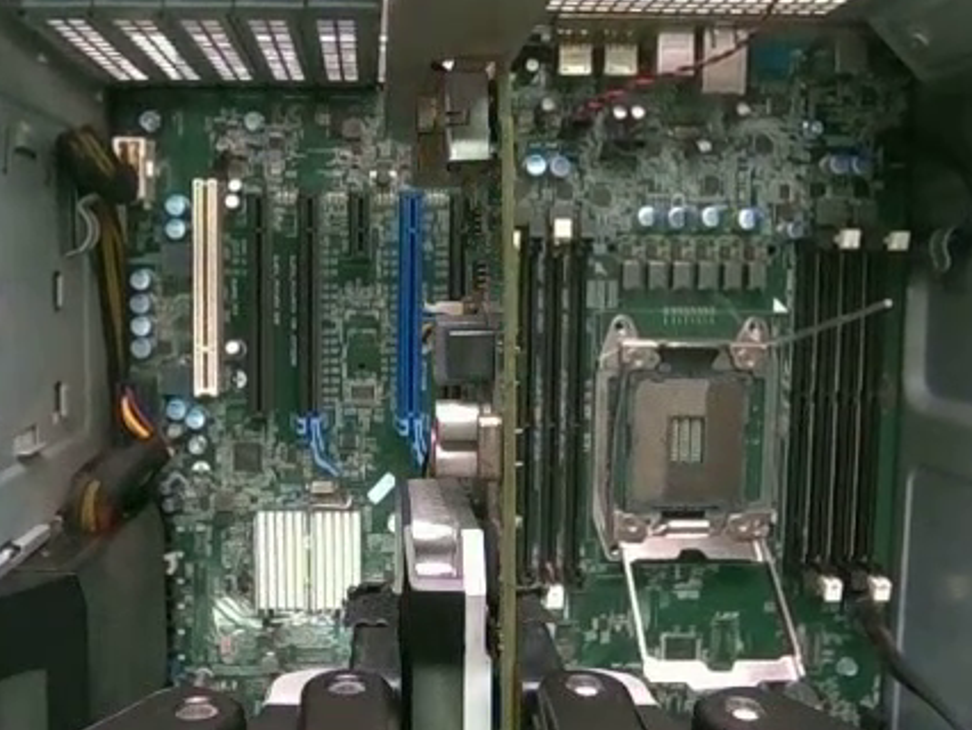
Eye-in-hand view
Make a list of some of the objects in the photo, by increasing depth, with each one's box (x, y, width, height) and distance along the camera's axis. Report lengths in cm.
- black RAM slot: [347, 192, 25, 70], 35.8 cm
- black RAM slot: [447, 194, 23, 107], 35.9 cm
- black RAM slot: [246, 194, 28, 223], 36.1 cm
- black RAM slot: [518, 233, 25, 349], 36.3 cm
- blue PCIe slot: [395, 192, 32, 271], 36.5 cm
- black RAM slot: [294, 194, 28, 219], 36.5 cm
- green computer motherboard: [114, 32, 792, 691], 36.6 cm
- black RAM slot: [835, 251, 32, 319], 36.7 cm
- black RAM slot: [858, 253, 48, 313], 37.0 cm
- black RAM slot: [805, 249, 23, 314], 37.0 cm
- black RAM slot: [559, 240, 30, 346], 37.0 cm
- black RAM slot: [817, 251, 25, 312], 37.0 cm
- black RAM slot: [787, 246, 30, 317], 37.2 cm
- black RAM slot: [538, 246, 28, 336], 37.3 cm
- black RAM slot: [851, 253, 34, 313], 37.3 cm

